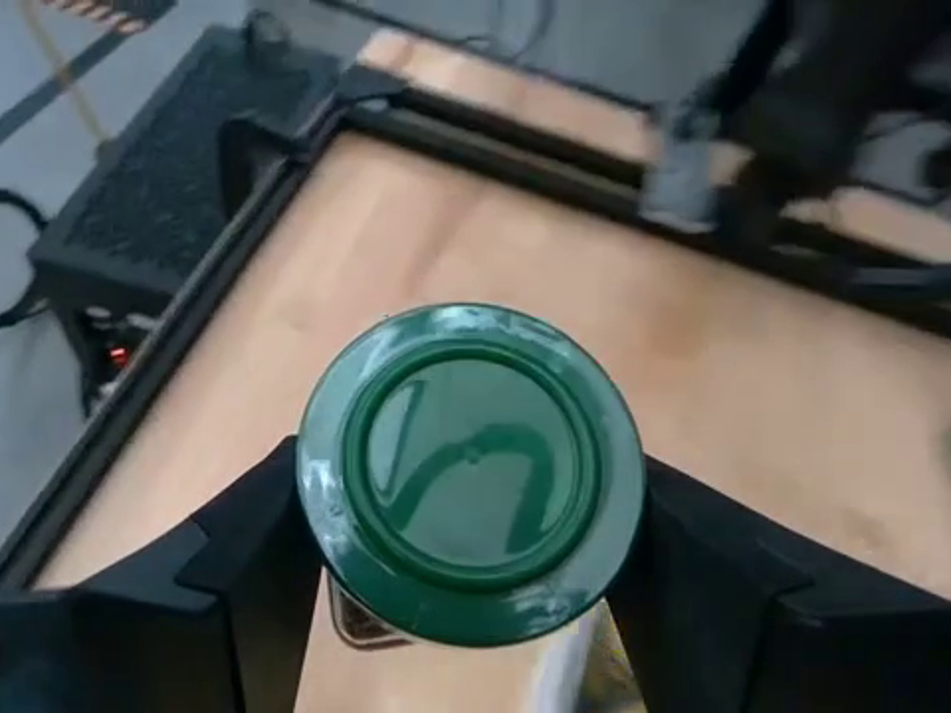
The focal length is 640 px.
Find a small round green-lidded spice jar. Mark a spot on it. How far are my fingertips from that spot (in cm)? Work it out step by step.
Where the fingertips would meet: pixel (453, 475), depth ≈ 11.0 cm
Small round green-lidded spice jar: pixel (470, 470), depth ≈ 8.0 cm
Forward = object depth − fingertip depth = 8.0 − 11.0 = -3.0 cm
Right of the fingertips ≈ 0.0 cm
Down from the fingertips ≈ -0.6 cm
Distance = √(forward² + right² + down²) = √((-3.0)² + 0.0² + (-0.6)²) = 3.1 cm
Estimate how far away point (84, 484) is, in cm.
35.7
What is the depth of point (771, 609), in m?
0.058
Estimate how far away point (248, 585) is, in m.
0.063
